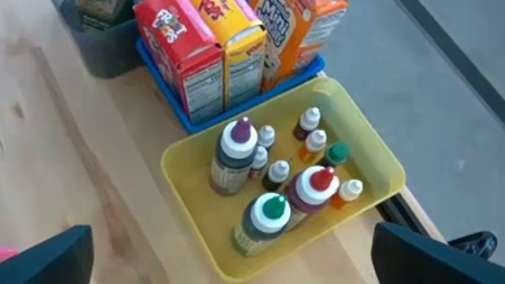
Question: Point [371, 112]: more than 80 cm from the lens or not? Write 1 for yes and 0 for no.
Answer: 1

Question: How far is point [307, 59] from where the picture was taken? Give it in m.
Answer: 0.419 m

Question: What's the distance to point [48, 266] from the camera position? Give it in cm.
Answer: 7.6 cm

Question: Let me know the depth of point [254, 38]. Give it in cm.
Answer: 34.5 cm

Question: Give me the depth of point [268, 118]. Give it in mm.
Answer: 418 mm

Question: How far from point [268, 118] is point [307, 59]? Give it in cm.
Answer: 6.6 cm

